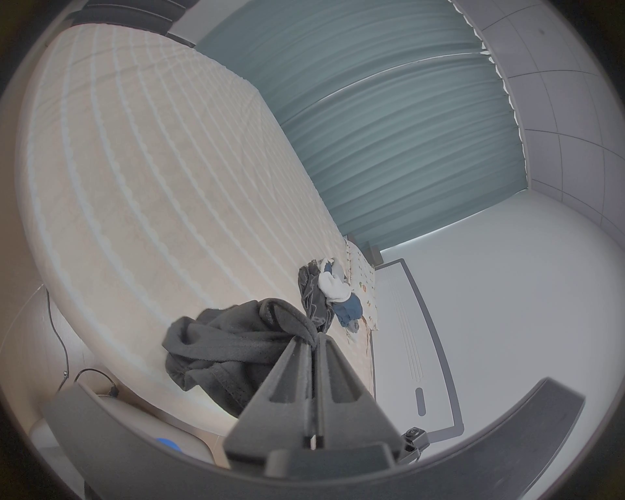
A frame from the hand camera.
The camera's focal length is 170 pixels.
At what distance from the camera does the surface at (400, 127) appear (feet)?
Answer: Roughly 4.0 ft from the viewpoint.
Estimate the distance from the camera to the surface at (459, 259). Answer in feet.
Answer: Close to 3.8 ft.
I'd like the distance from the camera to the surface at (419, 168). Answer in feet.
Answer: Looks like 4.5 ft.
